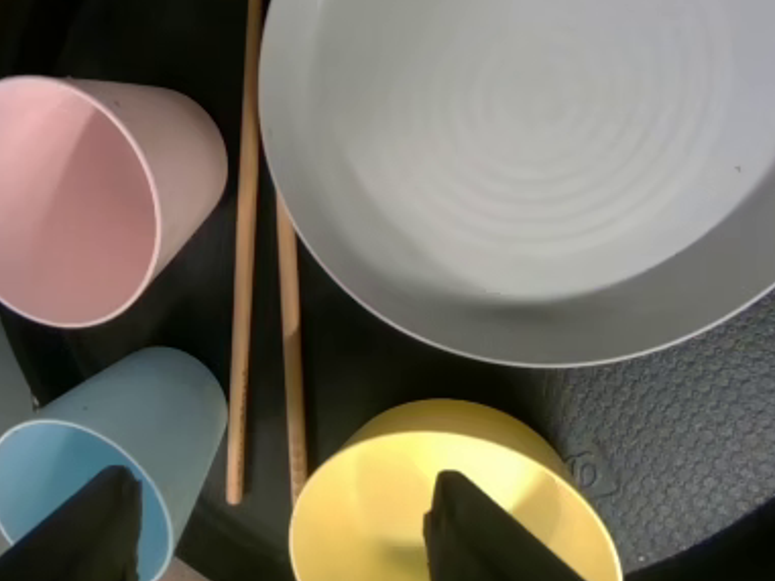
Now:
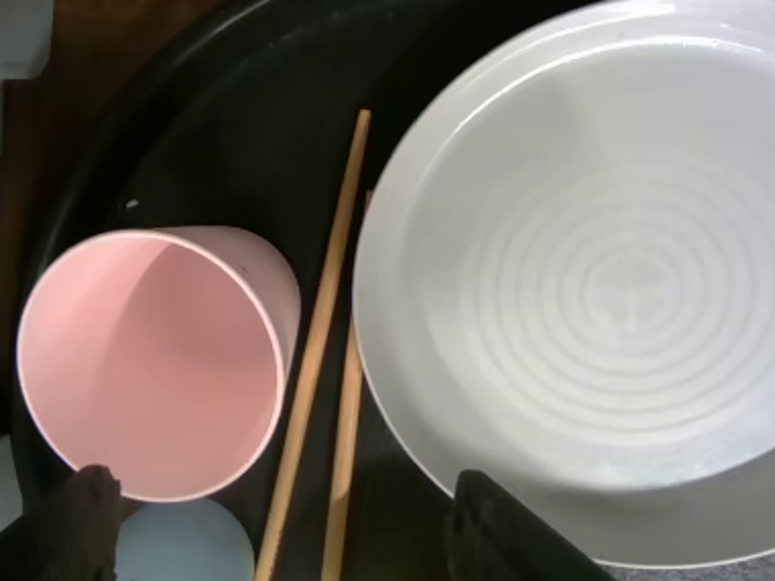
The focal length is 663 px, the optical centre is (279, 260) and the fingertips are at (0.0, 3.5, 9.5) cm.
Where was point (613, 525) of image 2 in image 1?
[546, 331]
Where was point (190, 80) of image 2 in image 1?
out of view
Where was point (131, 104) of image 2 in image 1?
out of view
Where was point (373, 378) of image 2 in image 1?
[297, 221]
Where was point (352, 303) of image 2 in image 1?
[264, 145]
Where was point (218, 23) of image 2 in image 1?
out of view
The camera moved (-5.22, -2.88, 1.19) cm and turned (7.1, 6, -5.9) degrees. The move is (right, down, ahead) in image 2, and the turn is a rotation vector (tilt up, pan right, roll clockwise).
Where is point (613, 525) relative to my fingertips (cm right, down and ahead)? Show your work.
Same point in image 1: (546, 331)
Lens distortion: small
With the camera's turn undone = (546, 331) rotated by (-7.1, -6, 5.9) degrees = (461, 435)
Shift in x = 461 - 613 = -152 px
Pixels from centre = 461 - 279 = 182 px
Depth = (focal length · move right - pixels from centre · move ahead) / shift = (663 · (-5.22) - 182 · 1.19) / (-152) = (-3460.86 - 216.58) / (-152) = -3677.44 / (-152) = 24.2 cm
Right of the camera ≈ 12.3 cm
Down from the camera ≈ 9.8 cm
Offset = (right, down, depth) - fingertips = (12.3, 9.8, 24.2) - (0.0, 3.5, 9.5) = (12.3, 6.3, 14.7) cm
Would the fingertips close on that exact spot? no
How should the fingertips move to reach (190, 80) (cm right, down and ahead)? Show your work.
Same point in image 1: out of view, so can't triangulate
Estimated depth ≈ 23.6 cm
Right of the camera = (x - centre x) · depth / focal length = (190 - 279) · 23.6 / 663 = -3.2 cm
Down from the camera = (y - centre y) · depth / focal length = (80 - 260) · 23.6 / 663 = -6.4 cm
Offset = (right, down, depth) - fingertips = (-3.2, -6.4, 23.6) - (0.0, 3.5, 9.5) = (-3.2, -9.9, 14.1) cm
Would the fingertips close on that exact spot? no
